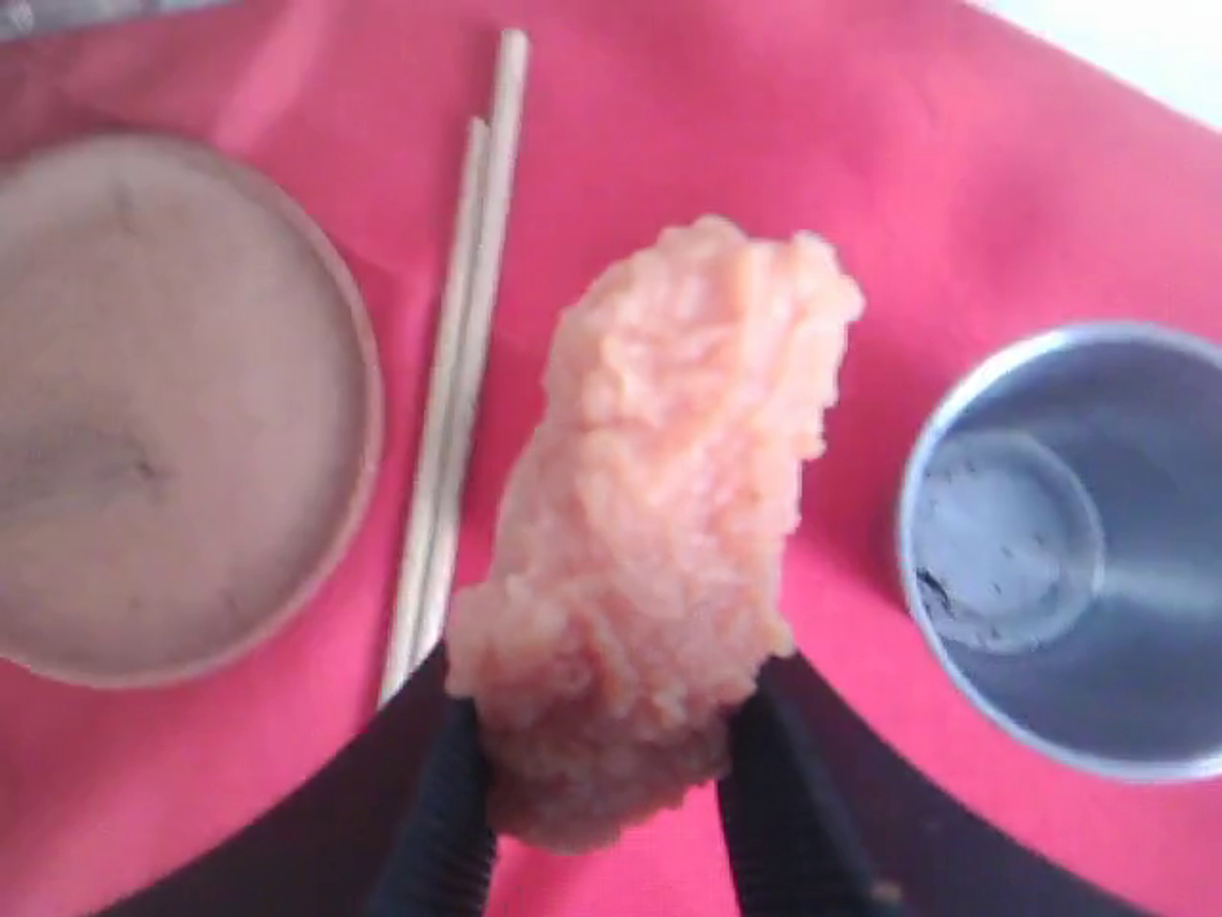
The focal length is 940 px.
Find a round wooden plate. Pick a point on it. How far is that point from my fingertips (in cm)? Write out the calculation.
Where the fingertips would meet: at (618, 685), depth ≈ 12.0 cm
Round wooden plate: at (193, 383), depth ≈ 27.2 cm
Ahead = object depth − fingertip depth = 27.2 − 12.0 = 15.2 cm
Right of the fingertips ≈ -12.0 cm
Down from the fingertips ≈ -4.5 cm
Total distance = √(ahead² + right² + down²) = √(15.2² + (-12.0)² + (-4.5)²) = 19.9 cm
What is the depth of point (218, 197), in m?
0.270
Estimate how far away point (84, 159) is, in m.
0.272
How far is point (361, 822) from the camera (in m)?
0.070
